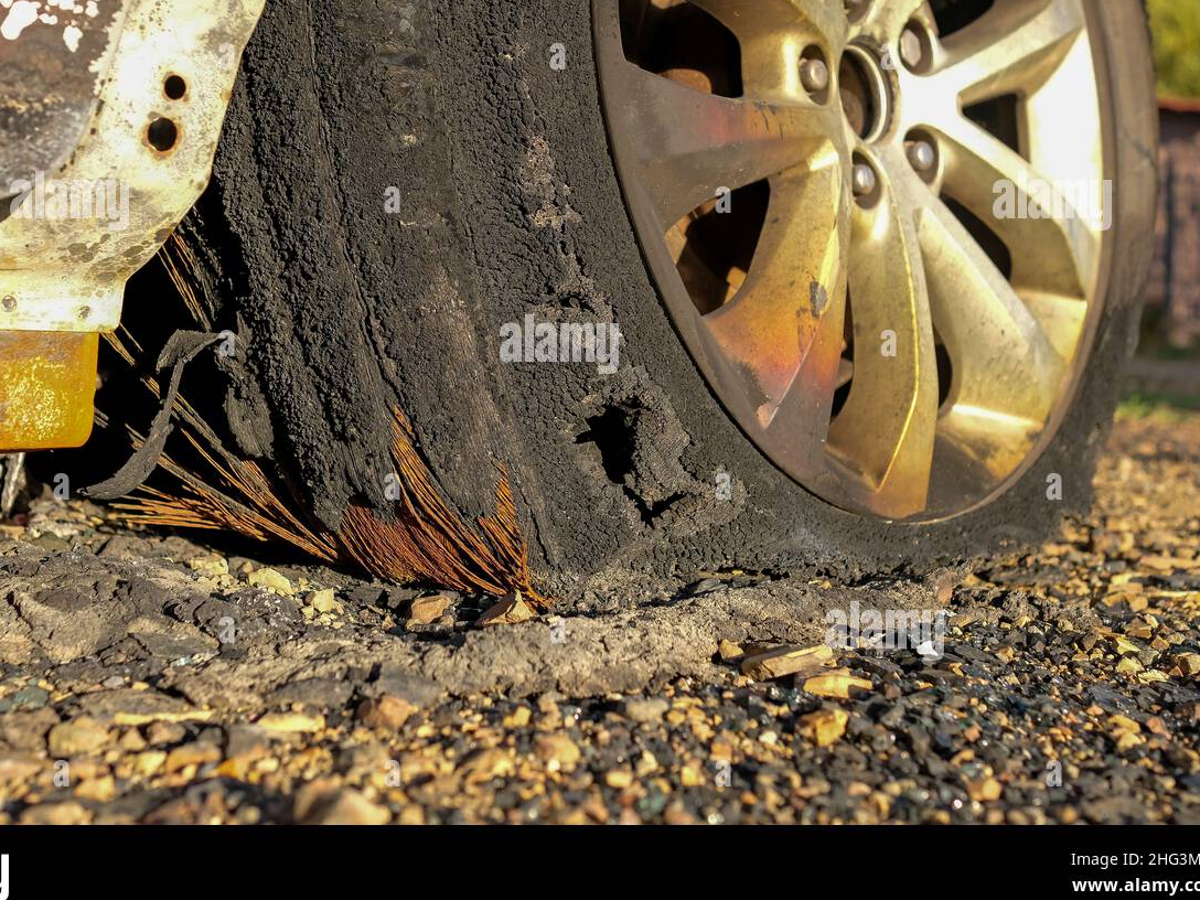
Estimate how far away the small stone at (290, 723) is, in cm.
40.7
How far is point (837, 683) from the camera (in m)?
0.463
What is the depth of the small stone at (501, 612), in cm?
50.0
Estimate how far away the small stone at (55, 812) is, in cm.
35.1
